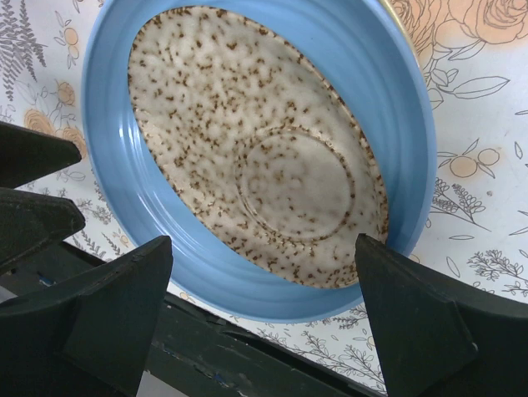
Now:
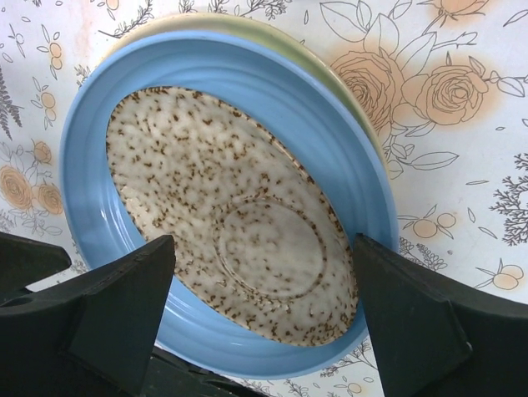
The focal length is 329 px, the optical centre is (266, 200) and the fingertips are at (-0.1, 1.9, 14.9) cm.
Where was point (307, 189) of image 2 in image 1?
[336, 115]
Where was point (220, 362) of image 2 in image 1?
[239, 306]
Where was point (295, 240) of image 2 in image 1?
[321, 175]
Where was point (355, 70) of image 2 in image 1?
out of view
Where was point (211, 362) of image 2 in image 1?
[229, 306]
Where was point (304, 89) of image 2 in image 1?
[346, 4]
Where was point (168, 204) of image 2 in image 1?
[189, 140]
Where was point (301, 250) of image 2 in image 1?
[327, 187]
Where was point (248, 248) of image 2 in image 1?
[272, 186]
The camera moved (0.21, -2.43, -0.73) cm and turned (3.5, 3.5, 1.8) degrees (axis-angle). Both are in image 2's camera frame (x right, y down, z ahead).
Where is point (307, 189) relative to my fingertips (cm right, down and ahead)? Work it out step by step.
In image 1: (336, 115)
Lens distortion: small
Without the rotation = (336, 115) rotated by (-3.5, -3.5, -1.8) degrees = (312, 135)
Shift in y = 135 - 189 = -54 px
Pixels from centre = 135 - 200 = -65 px
Depth = (focal length × move down - pixels from centre × move ahead) / shift = (329 × (-2.43) - (-65) × (-0.73)) / (-54) = (-799.47 - 47.45) / (-54) = -846.92 / (-54) = 15.7 cm
Right of the camera = (x - centre x) × depth / focal length = (307 - 266) × 15.7 / 329 = 2.0 cm
Down from the camera = (y - centre y) × depth / focal length = (189 - 200) × 15.7 / 329 = -0.5 cm
Offset = (right, down, depth) - fingertips = (2.0, -0.5, 15.7) - (-0.1, 1.9, 14.9) = (2.1, -2.4, 0.8) cm
Would closing now pinch that exact spot? no
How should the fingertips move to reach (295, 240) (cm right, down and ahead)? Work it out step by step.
In image 1: (321, 175)
Lens distortion: small
Without the rotation = (321, 175) rotated by (-3.5, -3.5, -1.8) degrees = (300, 194)
Shift in y = 194 - 240 = -46 px
Pixels from centre = 194 - 200 = -6 px
Depth = (focal length × move down - pixels from centre × move ahead) / shift = (329 × (-2.43) - (-6) × (-0.73)) / (-46) = (-799.47 - 4.38) / (-46) = -803.85 / (-46) = 17.5 cm
Right of the camera = (x - centre x) × depth / focal length = (295 - 266) × 17.5 / 329 = 1.5 cm
Down from the camera = (y - centre y) × depth / focal length = (240 - 200) × 17.5 / 329 = 2.1 cm
Offset = (right, down, depth) - fingertips = (1.5, 2.1, 17.5) - (-0.1, 1.9, 14.9) = (1.6, 0.2, 2.6) cm
Would closing now pinch that exact spot? no
